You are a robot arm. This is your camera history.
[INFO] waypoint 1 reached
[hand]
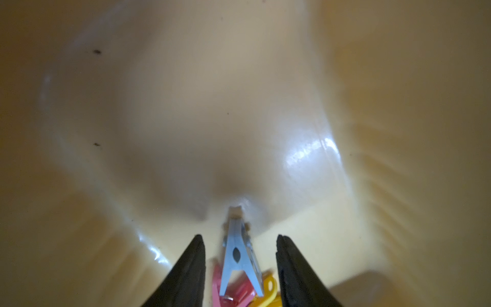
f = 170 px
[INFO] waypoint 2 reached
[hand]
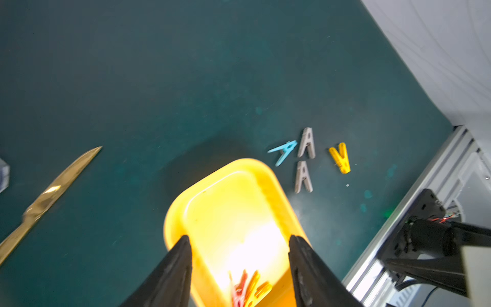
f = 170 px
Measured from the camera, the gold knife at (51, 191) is 242 millimetres away.
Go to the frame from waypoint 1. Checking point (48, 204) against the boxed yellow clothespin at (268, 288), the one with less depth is point (48, 204).
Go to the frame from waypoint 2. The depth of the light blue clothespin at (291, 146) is 326 millimetres.
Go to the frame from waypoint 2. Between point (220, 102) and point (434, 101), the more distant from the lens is point (434, 101).
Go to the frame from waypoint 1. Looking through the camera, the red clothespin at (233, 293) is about 123 millimetres away.
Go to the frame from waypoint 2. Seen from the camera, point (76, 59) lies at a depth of 265 millimetres.
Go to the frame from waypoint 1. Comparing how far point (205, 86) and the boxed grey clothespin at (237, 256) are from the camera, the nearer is point (205, 86).
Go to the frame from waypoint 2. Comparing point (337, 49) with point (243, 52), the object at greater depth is point (337, 49).
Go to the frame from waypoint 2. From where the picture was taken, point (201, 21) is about 313 millimetres away.
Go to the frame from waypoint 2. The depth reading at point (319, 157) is 341 millimetres.
